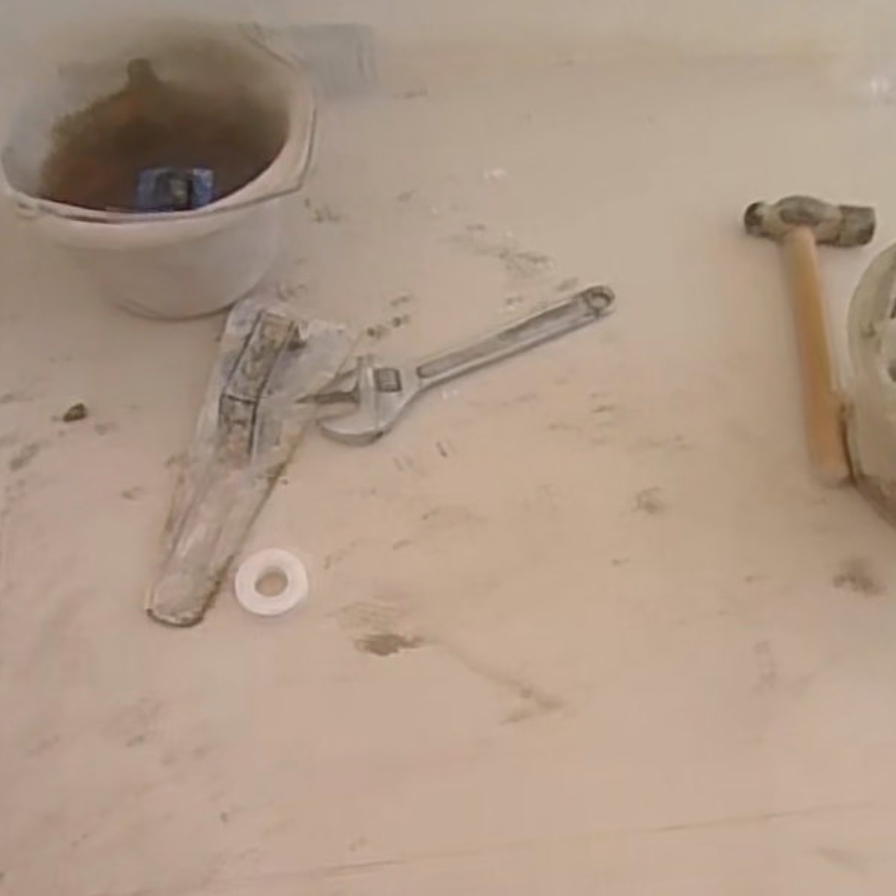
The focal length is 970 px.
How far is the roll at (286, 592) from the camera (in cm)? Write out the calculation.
Edges: (233, 582), (308, 582)
Real size across the view ~ 5.6 cm
Size in pixels = 308 - 233 = 75 px
Distance from the camera = focal length * real size / size in pixels = 970 * 5.6 / 75 = 72.4 cm
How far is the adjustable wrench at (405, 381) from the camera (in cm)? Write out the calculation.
Edges: (327, 436), (607, 285)
Real size across the view ~ 27.9 cm
Size in pixels = sqrt((607 - 327)**2 + (436 - 285)**2) = 318 px
Distance from the camera = focal length * real size / size in pixels = 970 * 27.9 / 318 = 85.1 cm
